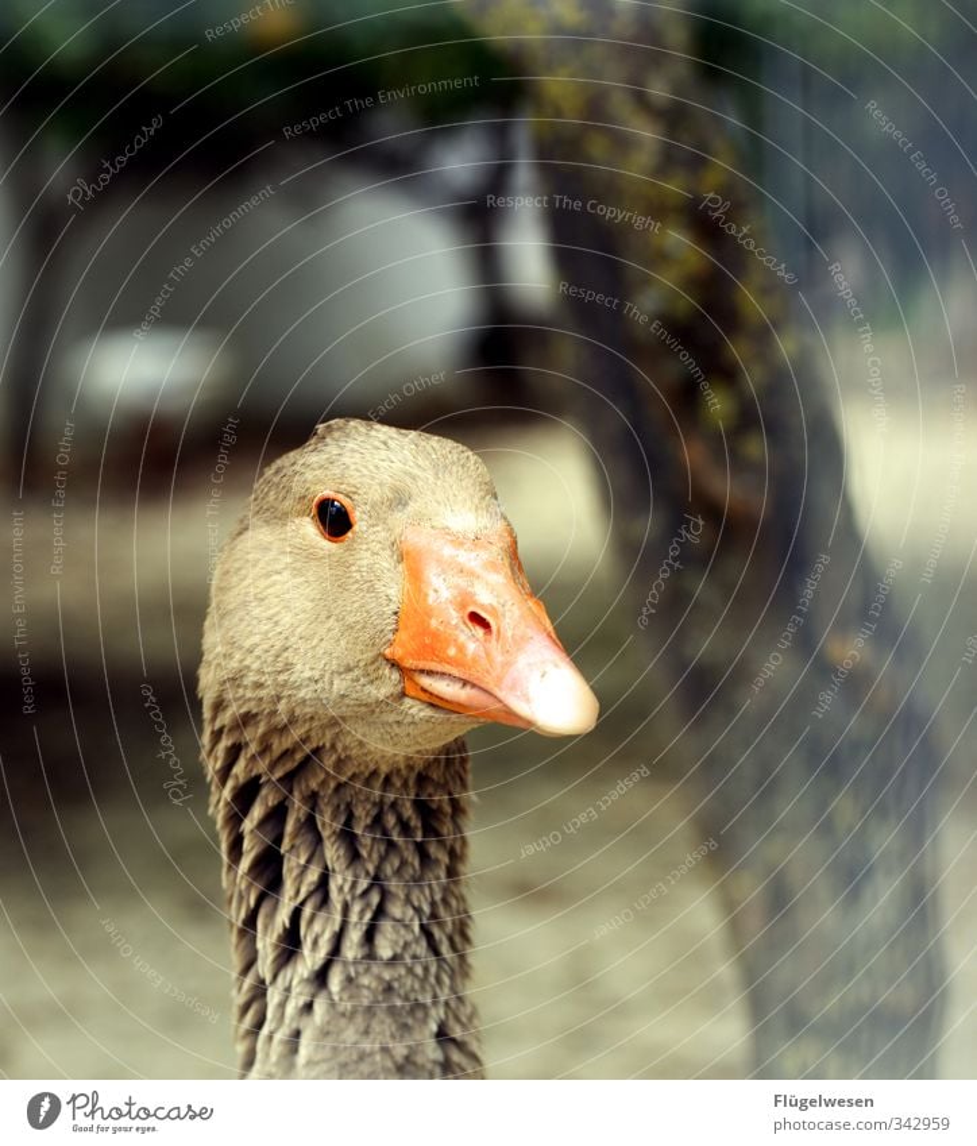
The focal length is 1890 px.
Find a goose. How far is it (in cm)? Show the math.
Pixel: (362, 743)
Endpoints: (340, 1077), (389, 429)
Size in pixels = sqrt((389 - 340)**2 + (1077 - 429)**2) = 650 px
Physical size ~ 22.0 cm
Depth = focal length * physical size / size in pixels = 1890 * 22.0 / 650 = 64.0 cm
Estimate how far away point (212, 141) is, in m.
0.733
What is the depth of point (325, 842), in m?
0.659
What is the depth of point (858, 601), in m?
0.773
